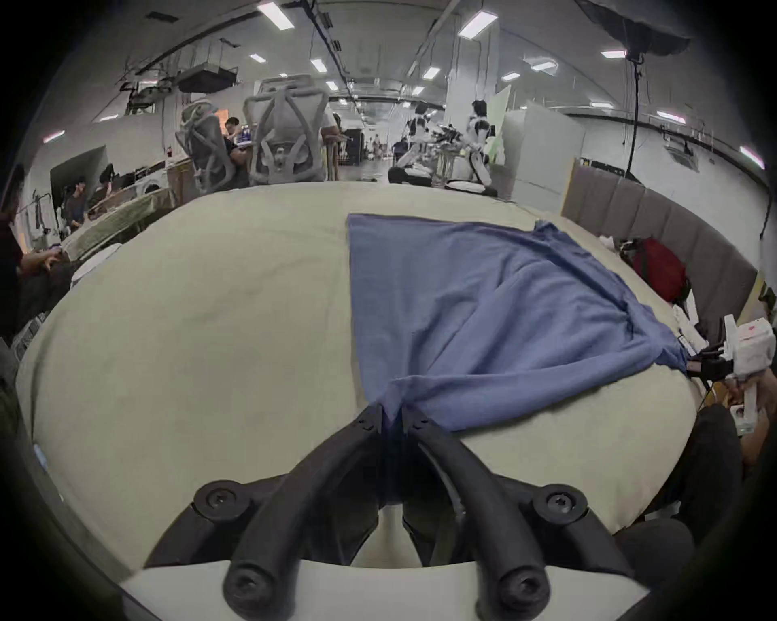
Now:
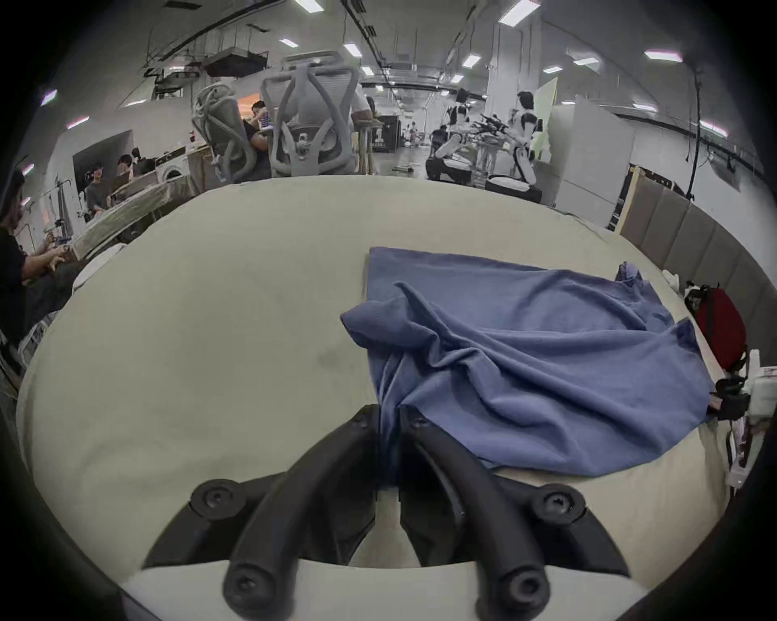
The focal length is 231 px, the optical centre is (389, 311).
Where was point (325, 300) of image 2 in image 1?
[323, 236]
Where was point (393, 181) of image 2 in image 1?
[364, 184]
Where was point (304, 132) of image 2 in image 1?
[281, 146]
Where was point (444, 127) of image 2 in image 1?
[405, 139]
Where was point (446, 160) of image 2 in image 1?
[407, 169]
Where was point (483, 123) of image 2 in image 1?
[441, 132]
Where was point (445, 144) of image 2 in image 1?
[405, 154]
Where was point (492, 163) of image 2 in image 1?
[451, 170]
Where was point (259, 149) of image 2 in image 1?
[237, 163]
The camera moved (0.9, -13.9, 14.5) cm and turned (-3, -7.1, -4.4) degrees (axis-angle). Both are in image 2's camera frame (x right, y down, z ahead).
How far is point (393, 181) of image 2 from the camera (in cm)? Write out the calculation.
Match in image 1: (364, 184)
Lens distortion: too large to triangulate
Depth ≈ 67.6 cm
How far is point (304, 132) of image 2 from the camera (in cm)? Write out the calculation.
Match in image 1: (281, 146)
Lens distortion: too large to triangulate
Depth ≈ 87.6 cm
